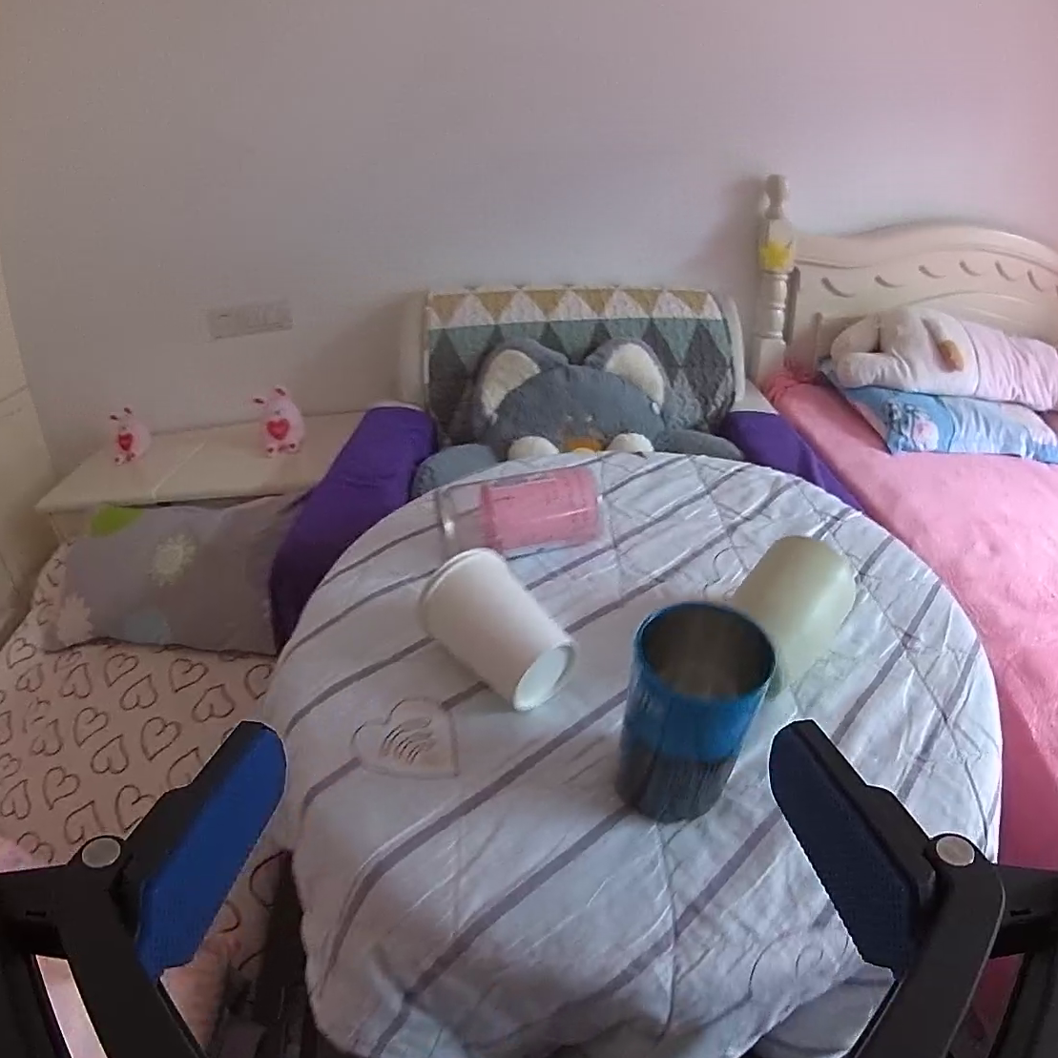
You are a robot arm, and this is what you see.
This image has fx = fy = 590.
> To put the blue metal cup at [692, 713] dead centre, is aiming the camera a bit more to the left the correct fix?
no
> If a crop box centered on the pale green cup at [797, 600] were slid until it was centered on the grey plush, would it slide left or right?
left
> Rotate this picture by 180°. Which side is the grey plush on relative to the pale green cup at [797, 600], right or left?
right
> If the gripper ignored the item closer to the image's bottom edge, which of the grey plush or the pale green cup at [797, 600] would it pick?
the grey plush
